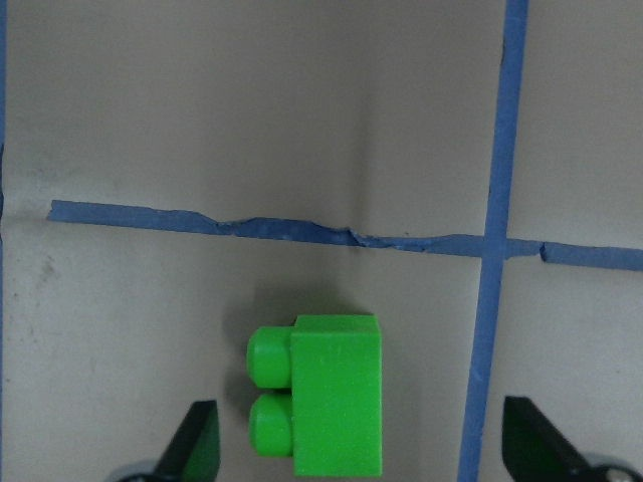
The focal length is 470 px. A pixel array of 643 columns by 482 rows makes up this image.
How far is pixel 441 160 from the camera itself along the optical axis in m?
0.213

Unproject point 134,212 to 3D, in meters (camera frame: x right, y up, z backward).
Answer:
(-0.090, 0.014, -0.221)

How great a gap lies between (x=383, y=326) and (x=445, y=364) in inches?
1.37

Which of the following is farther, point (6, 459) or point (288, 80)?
point (6, 459)

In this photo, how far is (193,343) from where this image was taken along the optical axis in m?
0.227

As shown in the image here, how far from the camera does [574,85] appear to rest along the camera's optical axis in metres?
0.208

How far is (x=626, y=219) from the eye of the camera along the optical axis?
0.213 m

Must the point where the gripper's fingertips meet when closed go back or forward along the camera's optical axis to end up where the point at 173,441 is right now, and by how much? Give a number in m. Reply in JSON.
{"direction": "back", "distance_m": 0.040}

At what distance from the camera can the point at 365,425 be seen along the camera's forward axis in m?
0.192

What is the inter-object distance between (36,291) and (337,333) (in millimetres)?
151

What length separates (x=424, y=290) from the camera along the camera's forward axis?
22.0cm

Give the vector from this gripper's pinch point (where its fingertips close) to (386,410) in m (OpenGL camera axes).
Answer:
(0.019, -0.024, -0.066)

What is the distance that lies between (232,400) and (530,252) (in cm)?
15.9

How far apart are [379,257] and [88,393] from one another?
15.9 centimetres

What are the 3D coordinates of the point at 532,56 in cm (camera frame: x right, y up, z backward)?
(9.3, 8.2, -20.7)

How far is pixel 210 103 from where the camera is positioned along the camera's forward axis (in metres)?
0.215

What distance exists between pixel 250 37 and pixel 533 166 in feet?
0.463

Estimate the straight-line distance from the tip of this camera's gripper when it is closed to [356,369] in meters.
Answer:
0.031

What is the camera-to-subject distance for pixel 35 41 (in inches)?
8.48

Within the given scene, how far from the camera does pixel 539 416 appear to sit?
0.129 m

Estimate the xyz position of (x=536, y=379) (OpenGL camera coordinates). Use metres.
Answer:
(0.101, -0.066, -0.222)

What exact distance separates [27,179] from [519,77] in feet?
0.765

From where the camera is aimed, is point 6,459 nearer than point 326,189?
No

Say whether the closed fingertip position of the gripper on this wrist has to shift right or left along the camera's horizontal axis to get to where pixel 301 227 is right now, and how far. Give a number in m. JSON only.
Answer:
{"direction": "left", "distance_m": 0.022}
